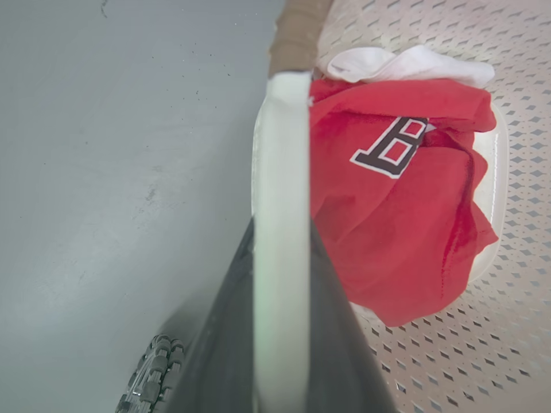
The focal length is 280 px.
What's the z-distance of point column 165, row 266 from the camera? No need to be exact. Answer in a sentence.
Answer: The estimated depth of point column 165, row 266 from the camera is 46 centimetres.
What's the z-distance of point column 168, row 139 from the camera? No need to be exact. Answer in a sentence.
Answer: The estimated depth of point column 168, row 139 from the camera is 44 centimetres.
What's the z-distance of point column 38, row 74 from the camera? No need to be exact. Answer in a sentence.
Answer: The estimated depth of point column 38, row 74 from the camera is 40 centimetres.
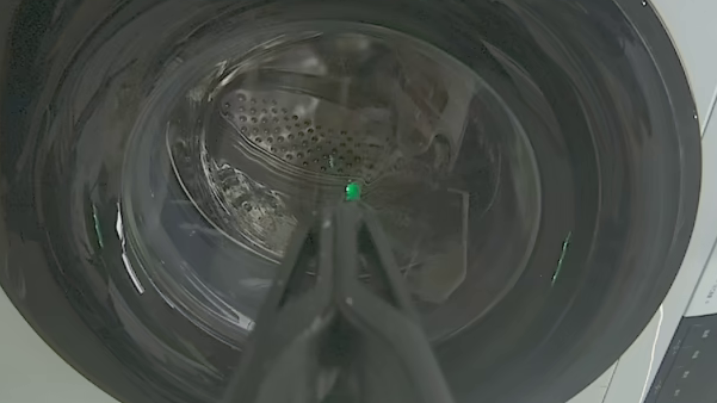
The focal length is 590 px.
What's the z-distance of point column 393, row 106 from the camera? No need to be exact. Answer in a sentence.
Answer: The estimated depth of point column 393, row 106 from the camera is 43 centimetres.
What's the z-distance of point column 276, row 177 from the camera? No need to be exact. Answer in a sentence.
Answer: The estimated depth of point column 276, row 177 from the camera is 48 centimetres.
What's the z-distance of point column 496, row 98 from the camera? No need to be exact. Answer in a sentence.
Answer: The estimated depth of point column 496, row 98 from the camera is 38 centimetres.
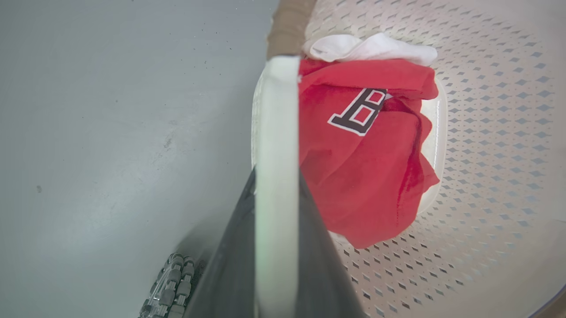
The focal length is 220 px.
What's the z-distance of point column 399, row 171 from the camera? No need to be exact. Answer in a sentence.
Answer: The estimated depth of point column 399, row 171 from the camera is 22 centimetres.
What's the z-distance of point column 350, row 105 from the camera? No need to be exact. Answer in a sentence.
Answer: The estimated depth of point column 350, row 105 from the camera is 20 centimetres.
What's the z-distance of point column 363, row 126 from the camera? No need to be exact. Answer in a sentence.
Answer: The estimated depth of point column 363, row 126 from the camera is 19 centimetres.
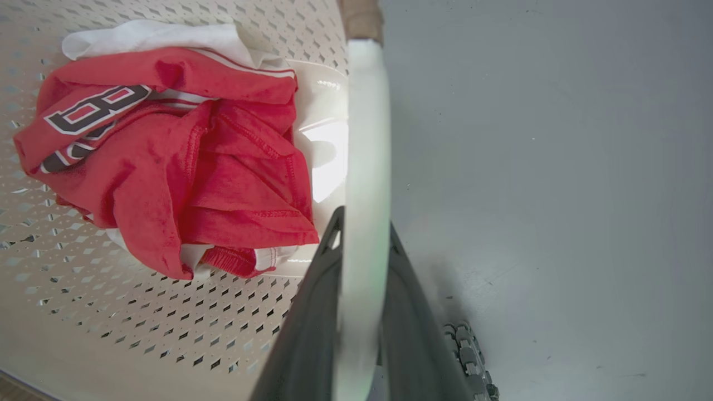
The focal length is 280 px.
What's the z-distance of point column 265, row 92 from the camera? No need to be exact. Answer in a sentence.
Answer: The estimated depth of point column 265, row 92 from the camera is 21 centimetres.
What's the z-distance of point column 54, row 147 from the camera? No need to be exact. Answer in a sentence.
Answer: The estimated depth of point column 54, row 147 from the camera is 18 centimetres.
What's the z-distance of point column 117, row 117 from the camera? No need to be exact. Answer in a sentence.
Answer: The estimated depth of point column 117, row 117 from the camera is 19 centimetres.
